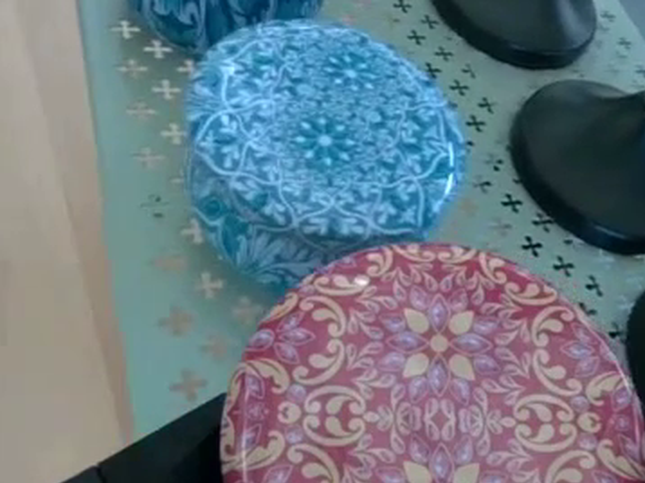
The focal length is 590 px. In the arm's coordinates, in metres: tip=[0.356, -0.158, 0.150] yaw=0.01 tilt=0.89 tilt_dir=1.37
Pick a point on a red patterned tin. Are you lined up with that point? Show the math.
Red patterned tin: pixel (436, 442)
Where the gripper would land if lowered vertically: (425, 419)
Error right in the picture: about -0.007 m
Error up in the picture: about -0.012 m
Picture right, in the arm's axes = (cos(yaw), sin(yaw)) = (cos(0.01), sin(0.01)) = (1.000, 0.010)
Picture up, in the arm's axes = (-sin(yaw), cos(yaw)) = (-0.010, 1.000)
Move = error right * picture right + error up * picture up = -0.007 * (1.000, 0.010) + (-0.012) * (-0.010, 1.000) = (-0.007, -0.012) m
New position = tip + move = (0.356, -0.158) + (-0.007, -0.012) = (0.349, -0.170) m
Distance to move = sqrt((-0.007)^2 + (-0.012)^2) = 0.014 m
Lined up (within 0.02 m)? 0.014 < 0.02, so yes
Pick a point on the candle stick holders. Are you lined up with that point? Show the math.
Candle stick holders: pixel (609, 163)
Where the gripper would land if lowered vertically: (425, 419)
Error right in the picture: about 0.070 m
Error up in the picture: about 0.094 m
Picture right, in the arm's axes = (cos(yaw), sin(yaw)) = (cos(0.01), sin(0.01)) = (1.000, 0.010)
Picture up, in the arm's axes = (-sin(yaw), cos(yaw)) = (-0.010, 1.000)
Move = error right * picture right + error up * picture up = 0.070 * (1.000, 0.010) + 0.094 * (-0.010, 1.000) = (0.069, 0.095) m
New position = tip + move = (0.356, -0.158) + (0.069, 0.095) = (0.425, -0.063) m
Distance to move = sqrt(0.069^2 + 0.095^2) = 0.117 m
Lined up (within 0.02 m)? 0.117 >= 0.02, so no
